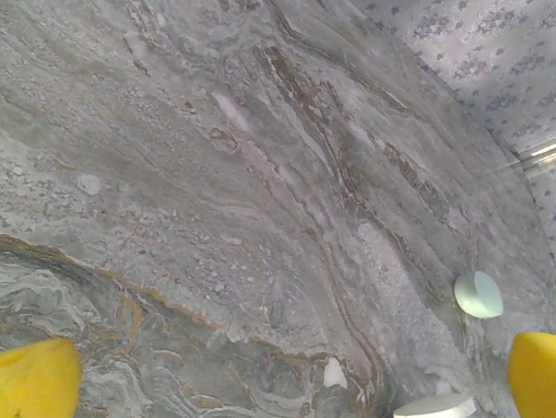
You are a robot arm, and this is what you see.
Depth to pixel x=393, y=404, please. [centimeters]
In this image, the depth of pixel x=393, y=404 is roughly 29.5 cm.
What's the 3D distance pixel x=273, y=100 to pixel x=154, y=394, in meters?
The segment joining pixel x=273, y=100 and pixel x=154, y=394 has a length of 0.216 m.
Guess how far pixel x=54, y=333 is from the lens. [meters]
Pixel x=54, y=333 sits 0.168 m from the camera.
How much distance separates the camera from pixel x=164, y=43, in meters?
From the lens, pixel x=164, y=43 is about 0.262 m away.
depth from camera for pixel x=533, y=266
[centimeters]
The estimated depth of pixel x=533, y=266 from the camera is 62.6 cm.
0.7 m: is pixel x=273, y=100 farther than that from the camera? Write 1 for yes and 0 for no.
0
